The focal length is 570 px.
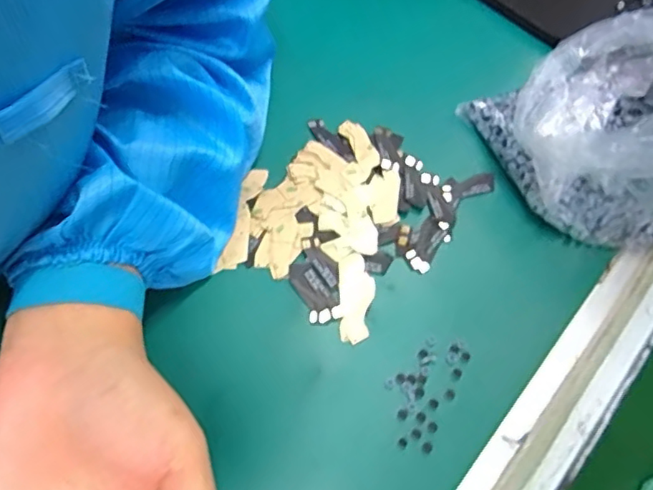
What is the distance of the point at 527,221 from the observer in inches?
13.78

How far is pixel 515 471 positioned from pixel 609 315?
0.104 metres

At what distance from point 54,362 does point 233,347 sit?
9.8 centimetres

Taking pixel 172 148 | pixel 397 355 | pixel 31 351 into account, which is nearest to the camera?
pixel 31 351

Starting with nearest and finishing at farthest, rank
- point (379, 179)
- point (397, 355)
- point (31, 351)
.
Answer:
point (31, 351) < point (397, 355) < point (379, 179)

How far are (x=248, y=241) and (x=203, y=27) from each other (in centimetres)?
11.9

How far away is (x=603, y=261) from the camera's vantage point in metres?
0.336

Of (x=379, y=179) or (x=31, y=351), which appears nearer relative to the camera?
(x=31, y=351)

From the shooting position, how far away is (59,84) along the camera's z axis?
20.1 cm

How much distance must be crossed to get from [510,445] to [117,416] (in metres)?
0.188

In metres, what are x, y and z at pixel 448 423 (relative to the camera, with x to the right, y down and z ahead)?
(0.060, 0.089, 0.289)

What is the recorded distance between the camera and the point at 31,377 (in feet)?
0.760

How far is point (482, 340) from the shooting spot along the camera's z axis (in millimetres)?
309

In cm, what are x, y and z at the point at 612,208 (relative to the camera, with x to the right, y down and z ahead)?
(16.8, -2.2, 34.3)

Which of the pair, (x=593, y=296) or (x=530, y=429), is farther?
(x=593, y=296)

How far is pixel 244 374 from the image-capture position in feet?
0.996

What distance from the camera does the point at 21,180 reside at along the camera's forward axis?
216 millimetres

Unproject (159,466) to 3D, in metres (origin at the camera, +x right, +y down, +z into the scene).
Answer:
(-0.067, 0.088, 0.225)

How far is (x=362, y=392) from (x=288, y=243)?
0.092 meters

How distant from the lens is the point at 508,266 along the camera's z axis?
1.094 feet

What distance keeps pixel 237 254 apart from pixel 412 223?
10.4 centimetres

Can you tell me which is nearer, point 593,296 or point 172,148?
point 172,148

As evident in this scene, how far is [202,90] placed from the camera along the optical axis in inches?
10.93
